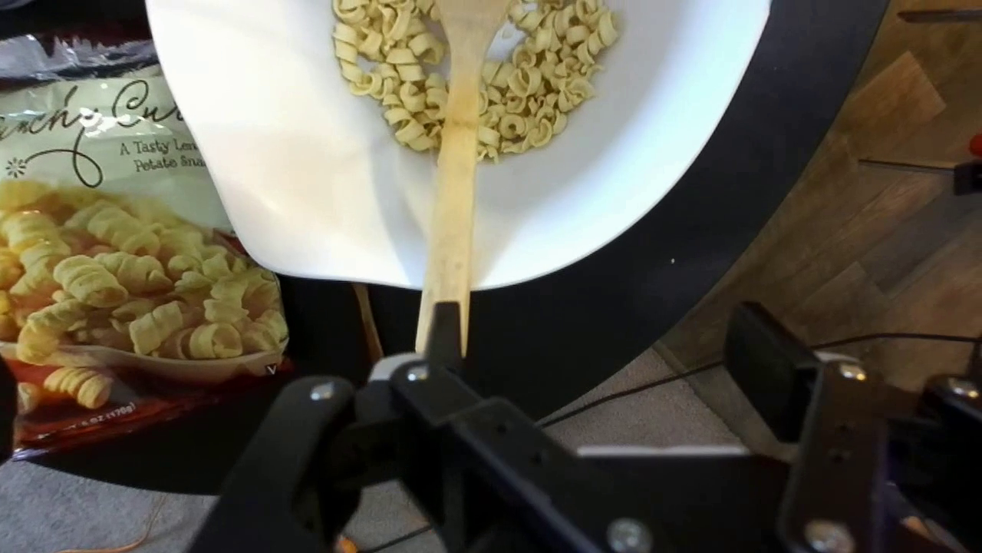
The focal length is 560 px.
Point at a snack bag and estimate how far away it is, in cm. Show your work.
Location: (144, 323)
Edges: (102, 78), (155, 420)
Size in the image = √((155 − 102)² + (420 − 78)²) = 346 px
Real size ≈ 26.2 cm
Depth = focal length × real size / size in the image = 560 × 26.2 / 346 = 42.4 cm
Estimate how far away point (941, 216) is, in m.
1.225
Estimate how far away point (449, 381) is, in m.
0.116
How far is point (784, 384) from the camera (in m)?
0.131
